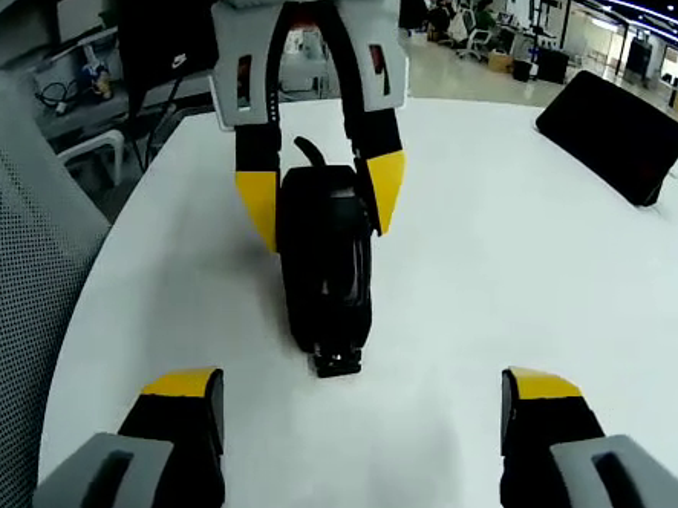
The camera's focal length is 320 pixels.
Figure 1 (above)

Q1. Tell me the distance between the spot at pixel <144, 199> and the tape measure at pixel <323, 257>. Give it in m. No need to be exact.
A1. 0.25

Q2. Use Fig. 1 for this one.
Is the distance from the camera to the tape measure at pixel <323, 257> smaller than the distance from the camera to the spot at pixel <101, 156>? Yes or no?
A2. yes

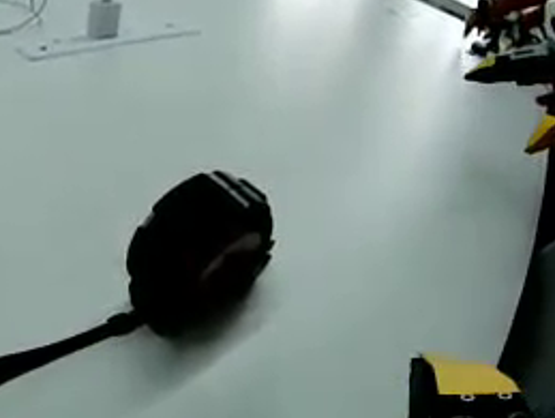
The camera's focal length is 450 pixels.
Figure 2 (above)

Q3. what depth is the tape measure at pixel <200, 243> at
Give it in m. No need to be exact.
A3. 0.22

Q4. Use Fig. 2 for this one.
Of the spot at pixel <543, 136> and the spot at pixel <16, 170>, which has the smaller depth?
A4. spot at pixel <16, 170>

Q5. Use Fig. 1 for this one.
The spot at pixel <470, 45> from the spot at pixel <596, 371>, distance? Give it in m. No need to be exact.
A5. 5.03

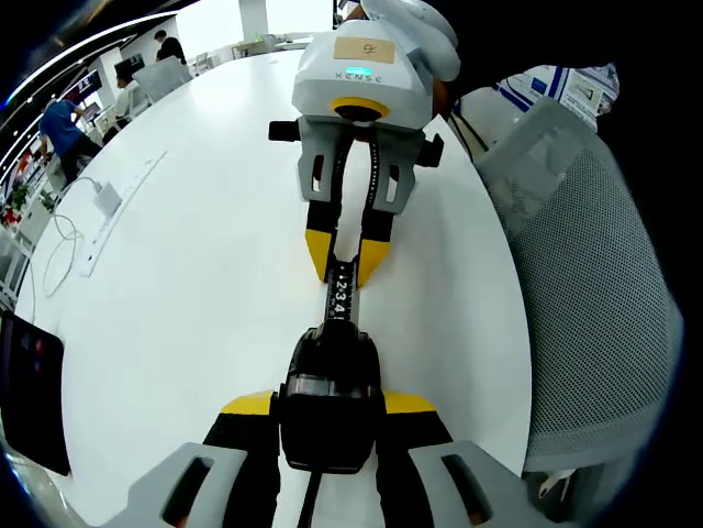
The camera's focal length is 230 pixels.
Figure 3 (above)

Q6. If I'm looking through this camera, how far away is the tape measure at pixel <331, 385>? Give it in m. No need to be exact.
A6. 0.09

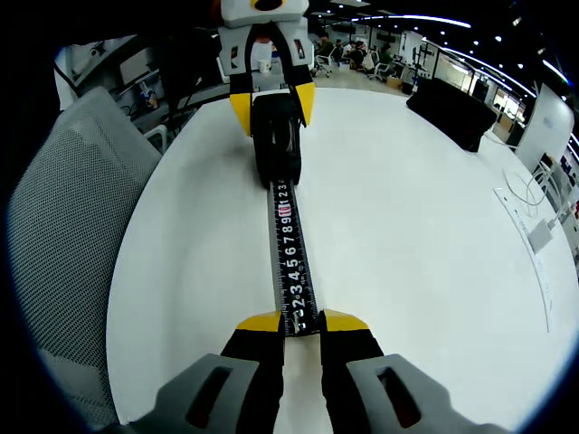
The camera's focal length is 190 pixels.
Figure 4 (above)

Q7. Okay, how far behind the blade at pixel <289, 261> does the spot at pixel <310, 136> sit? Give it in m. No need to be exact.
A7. 0.12

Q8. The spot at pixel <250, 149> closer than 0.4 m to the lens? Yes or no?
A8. yes

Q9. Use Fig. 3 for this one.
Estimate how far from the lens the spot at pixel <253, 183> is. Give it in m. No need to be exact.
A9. 0.27

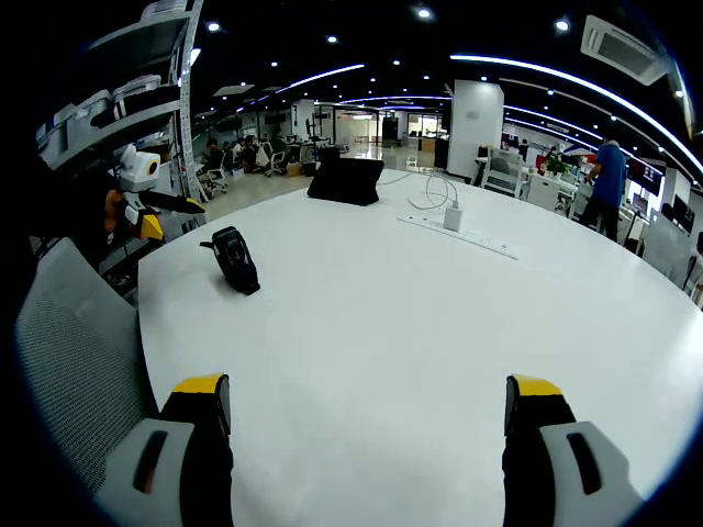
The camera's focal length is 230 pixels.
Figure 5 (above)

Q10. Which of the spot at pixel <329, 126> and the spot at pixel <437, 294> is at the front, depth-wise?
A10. spot at pixel <437, 294>

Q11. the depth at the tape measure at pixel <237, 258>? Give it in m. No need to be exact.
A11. 0.30

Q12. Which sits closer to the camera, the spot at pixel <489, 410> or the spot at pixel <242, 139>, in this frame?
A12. spot at pixel <489, 410>

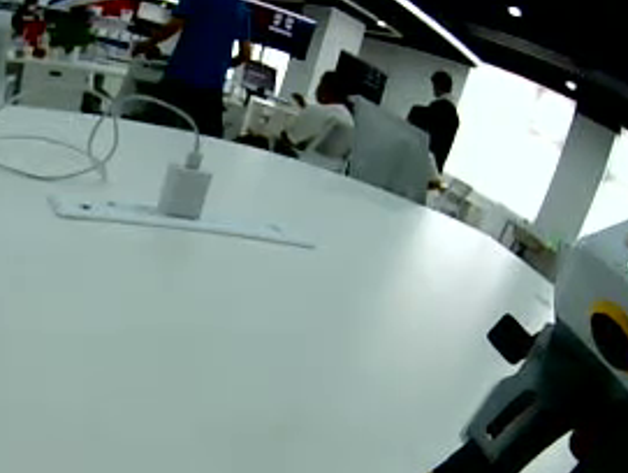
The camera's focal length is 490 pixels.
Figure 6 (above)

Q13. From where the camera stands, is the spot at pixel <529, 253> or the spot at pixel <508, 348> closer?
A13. spot at pixel <508, 348>

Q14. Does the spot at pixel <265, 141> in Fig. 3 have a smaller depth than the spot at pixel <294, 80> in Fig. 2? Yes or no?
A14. yes

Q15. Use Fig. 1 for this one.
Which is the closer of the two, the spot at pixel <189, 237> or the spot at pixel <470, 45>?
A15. spot at pixel <189, 237>

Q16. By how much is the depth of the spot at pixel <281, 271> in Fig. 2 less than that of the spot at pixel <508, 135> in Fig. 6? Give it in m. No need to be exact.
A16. 5.33

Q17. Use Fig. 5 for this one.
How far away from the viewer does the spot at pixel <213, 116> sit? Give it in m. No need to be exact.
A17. 4.34

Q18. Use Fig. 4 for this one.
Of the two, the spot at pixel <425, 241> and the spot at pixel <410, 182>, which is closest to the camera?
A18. spot at pixel <425, 241>

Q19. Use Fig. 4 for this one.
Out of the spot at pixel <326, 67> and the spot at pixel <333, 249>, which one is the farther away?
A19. spot at pixel <326, 67>

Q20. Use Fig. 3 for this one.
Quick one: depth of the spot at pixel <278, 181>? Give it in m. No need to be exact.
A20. 0.27

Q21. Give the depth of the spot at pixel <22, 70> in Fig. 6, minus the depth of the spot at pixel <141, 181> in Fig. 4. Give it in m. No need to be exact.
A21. 2.43

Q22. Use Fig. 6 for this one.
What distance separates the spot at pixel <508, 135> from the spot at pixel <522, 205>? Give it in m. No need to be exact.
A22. 0.87

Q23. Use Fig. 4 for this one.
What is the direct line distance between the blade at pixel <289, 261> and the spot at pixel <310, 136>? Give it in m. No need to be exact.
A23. 0.20

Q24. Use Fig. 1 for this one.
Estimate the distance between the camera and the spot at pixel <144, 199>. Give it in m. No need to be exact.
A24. 0.29

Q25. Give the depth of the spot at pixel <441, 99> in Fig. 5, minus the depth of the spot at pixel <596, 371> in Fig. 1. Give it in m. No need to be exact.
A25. 4.45

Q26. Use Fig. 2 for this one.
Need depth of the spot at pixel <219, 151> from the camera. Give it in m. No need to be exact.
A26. 0.43

